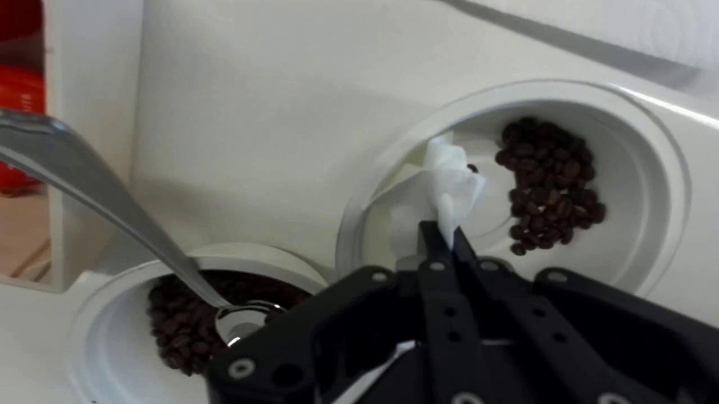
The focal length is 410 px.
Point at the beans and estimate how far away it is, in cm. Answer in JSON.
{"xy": [547, 185], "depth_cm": 22.2}
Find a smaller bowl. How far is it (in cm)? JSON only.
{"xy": [101, 337], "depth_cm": 21.6}
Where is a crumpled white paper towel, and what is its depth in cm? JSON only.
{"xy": [449, 183], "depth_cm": 16.9}
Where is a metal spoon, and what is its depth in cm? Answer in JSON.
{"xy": [113, 196], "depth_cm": 13.9}
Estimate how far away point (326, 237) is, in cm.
23.9
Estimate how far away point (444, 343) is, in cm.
8.6
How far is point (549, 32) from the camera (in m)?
0.189
